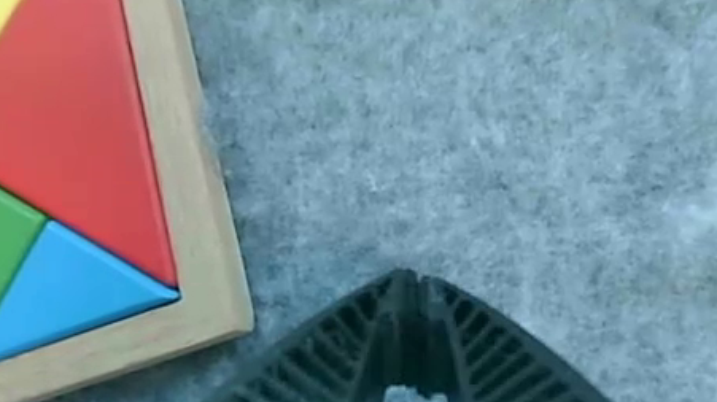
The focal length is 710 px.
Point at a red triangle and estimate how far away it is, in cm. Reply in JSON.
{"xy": [46, 123], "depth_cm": 15.5}
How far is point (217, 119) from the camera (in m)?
0.16
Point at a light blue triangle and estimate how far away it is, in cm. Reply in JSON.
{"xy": [70, 289], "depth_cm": 14.6}
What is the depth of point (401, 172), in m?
0.15
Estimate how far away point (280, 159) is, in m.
0.15
